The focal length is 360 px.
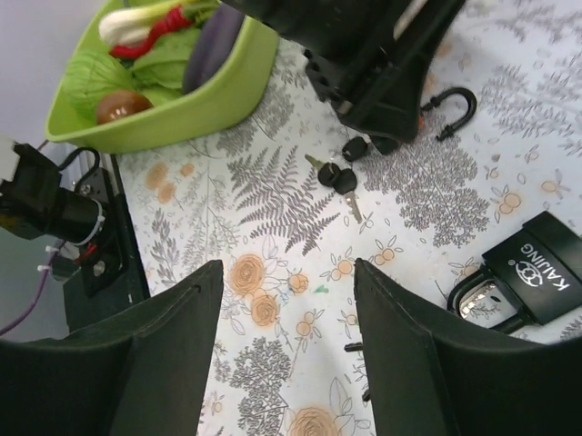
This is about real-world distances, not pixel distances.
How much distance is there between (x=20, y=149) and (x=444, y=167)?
0.42 metres

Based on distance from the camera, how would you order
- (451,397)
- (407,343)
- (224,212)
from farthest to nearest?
(224,212)
(407,343)
(451,397)

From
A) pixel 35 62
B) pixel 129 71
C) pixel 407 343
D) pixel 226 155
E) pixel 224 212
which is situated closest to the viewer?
pixel 407 343

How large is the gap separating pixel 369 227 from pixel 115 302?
0.31m

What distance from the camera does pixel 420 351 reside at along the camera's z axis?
0.239 feet

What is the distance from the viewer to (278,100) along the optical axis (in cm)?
40.8

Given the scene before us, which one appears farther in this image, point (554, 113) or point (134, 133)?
point (134, 133)

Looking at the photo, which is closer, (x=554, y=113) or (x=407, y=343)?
(x=407, y=343)

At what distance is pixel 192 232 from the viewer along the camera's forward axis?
39.6 centimetres

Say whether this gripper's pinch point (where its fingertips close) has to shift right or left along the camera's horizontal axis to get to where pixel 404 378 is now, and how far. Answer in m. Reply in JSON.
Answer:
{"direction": "right", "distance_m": 0.028}

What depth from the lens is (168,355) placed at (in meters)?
0.09

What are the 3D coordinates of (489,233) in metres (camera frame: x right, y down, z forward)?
(0.141, 0.008, 0.253)

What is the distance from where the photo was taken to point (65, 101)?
0.52 metres

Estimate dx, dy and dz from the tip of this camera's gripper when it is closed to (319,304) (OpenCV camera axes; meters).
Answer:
(0.025, 0.049, 0.145)

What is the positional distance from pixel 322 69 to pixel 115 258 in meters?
0.34

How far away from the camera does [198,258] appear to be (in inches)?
14.87

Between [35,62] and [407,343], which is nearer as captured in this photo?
[407,343]

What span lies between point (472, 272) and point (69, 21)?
674 millimetres

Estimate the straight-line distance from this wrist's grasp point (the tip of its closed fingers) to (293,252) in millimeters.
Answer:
176

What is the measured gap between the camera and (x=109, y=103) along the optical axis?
0.46m

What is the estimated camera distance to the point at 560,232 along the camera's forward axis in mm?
209

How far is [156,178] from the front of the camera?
1.523 feet

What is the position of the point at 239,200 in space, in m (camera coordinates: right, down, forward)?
(-0.055, -0.023, 0.380)

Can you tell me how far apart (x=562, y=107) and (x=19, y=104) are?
2.532 ft

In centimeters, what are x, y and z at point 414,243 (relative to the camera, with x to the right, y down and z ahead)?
(9.5, 1.7, 27.6)

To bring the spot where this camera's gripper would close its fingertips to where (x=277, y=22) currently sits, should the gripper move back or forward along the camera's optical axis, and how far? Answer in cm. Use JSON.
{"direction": "forward", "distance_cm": 5.4}

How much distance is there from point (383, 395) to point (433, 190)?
0.706ft
